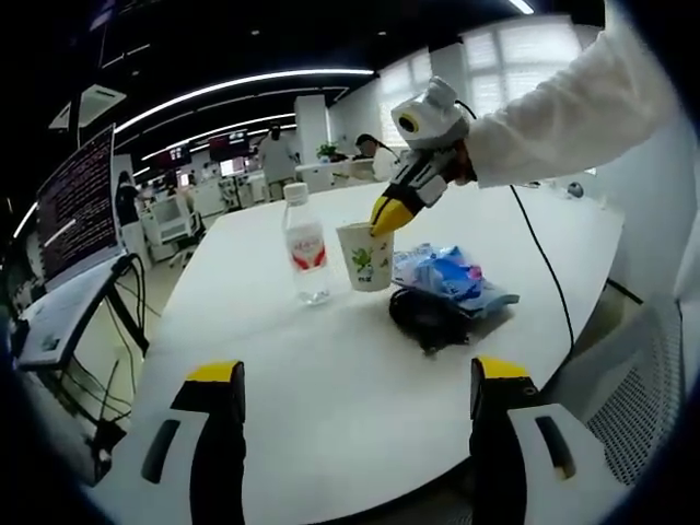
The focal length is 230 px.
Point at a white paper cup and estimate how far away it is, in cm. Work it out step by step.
Position in the image: (365, 257)
Edges: (365, 222), (365, 291)
Size in the image = 291 - 222 = 69 px
Physical size ~ 9.0 cm
Distance from the camera = focal length * physical size / size in the image = 230 * 9.0 / 69 = 30.0 cm
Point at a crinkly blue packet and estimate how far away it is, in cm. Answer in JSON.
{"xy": [448, 273], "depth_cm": 33.0}
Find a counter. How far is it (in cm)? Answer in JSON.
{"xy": [328, 383], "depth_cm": 22.6}
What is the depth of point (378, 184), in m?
1.24
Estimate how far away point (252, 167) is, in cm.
320.8
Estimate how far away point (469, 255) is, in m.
0.45
